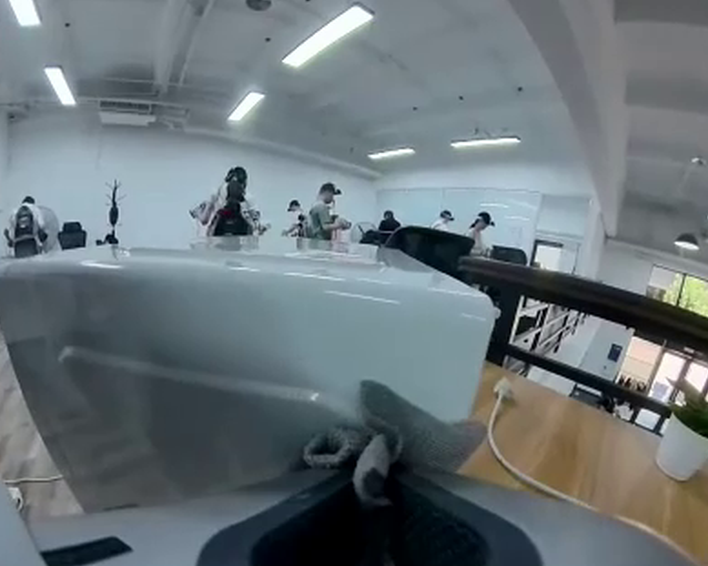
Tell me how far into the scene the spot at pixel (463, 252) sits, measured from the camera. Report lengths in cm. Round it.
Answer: 95 centimeters.
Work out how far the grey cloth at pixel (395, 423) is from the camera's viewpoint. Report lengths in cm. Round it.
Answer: 10 centimeters.
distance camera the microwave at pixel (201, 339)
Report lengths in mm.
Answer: 115 millimeters.
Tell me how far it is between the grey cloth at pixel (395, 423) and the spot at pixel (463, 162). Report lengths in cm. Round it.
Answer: 607 centimeters.
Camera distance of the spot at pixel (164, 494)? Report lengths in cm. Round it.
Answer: 11 centimeters.
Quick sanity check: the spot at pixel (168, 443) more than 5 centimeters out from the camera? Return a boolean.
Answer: True
